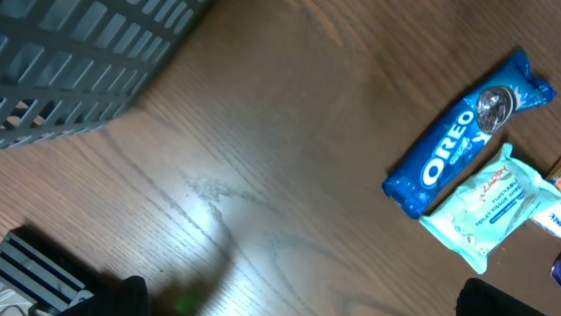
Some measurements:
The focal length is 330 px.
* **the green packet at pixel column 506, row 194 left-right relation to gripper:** right
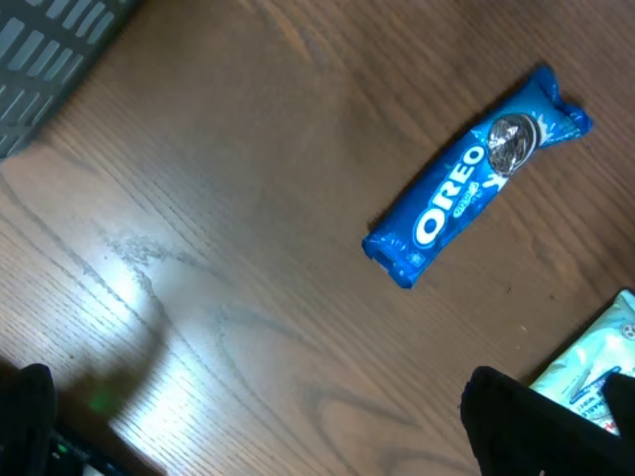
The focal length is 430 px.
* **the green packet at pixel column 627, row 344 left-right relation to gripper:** right
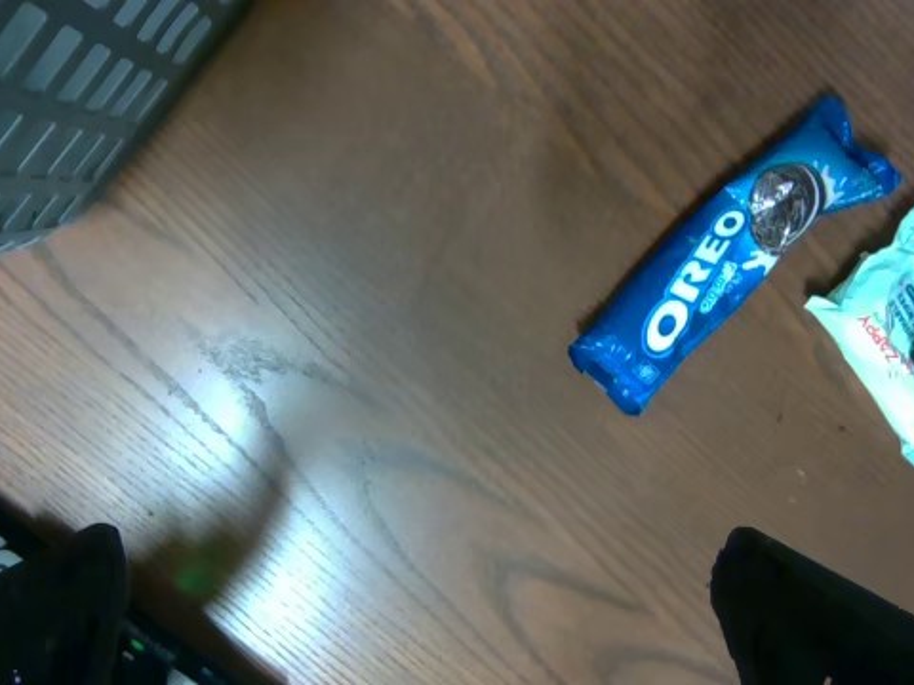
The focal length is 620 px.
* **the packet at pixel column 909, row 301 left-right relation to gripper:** right
